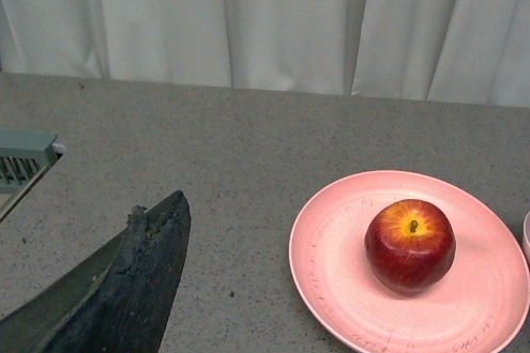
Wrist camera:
### If I pad the canvas so the apple at (408, 238) ends up centred, which side needs the extra padding, left or right?
Right

### If the apple at (408, 238) were slid straight up to the top edge of the photo, would it still be in the right half?
Yes

